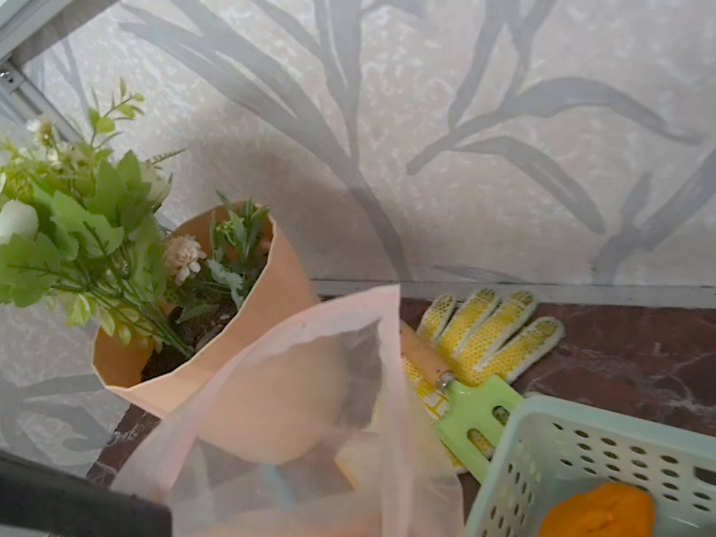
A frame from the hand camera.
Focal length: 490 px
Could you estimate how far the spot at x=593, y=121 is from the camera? approximately 0.373 metres
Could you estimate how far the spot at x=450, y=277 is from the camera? approximately 0.552 metres
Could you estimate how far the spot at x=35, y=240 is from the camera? approximately 0.335 metres
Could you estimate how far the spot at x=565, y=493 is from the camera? approximately 0.342 metres
